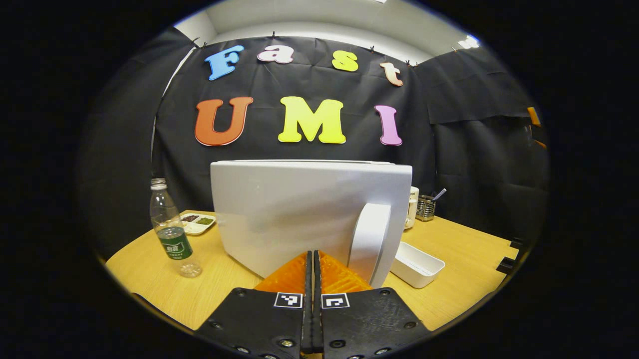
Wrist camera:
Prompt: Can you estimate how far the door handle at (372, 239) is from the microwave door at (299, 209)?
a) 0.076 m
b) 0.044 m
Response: a

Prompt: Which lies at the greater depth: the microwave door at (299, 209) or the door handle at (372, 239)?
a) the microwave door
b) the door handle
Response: a

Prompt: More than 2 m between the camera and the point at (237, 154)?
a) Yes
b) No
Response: b

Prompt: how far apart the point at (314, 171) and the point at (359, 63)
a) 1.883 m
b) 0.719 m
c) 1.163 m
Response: c

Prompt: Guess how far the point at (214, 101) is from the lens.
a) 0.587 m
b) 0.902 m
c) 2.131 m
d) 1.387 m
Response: a

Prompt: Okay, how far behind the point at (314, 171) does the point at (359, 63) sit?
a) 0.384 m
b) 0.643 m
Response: b

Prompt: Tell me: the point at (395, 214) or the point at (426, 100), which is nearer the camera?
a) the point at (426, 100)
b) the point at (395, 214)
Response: b

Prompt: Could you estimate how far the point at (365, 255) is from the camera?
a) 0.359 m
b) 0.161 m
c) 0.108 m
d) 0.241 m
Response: c

